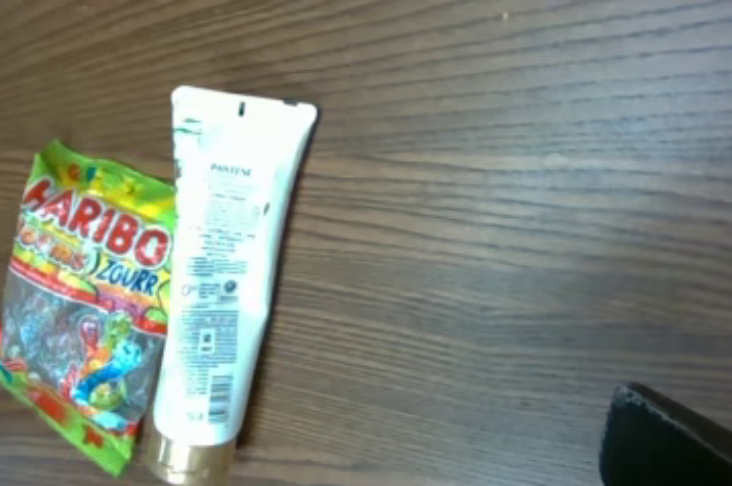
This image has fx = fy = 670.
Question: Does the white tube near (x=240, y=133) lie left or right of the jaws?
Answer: left

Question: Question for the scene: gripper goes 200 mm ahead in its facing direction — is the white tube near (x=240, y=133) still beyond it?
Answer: yes

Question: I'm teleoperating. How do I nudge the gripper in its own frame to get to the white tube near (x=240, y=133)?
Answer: left by 22 mm; down by 57 mm; forward by 260 mm

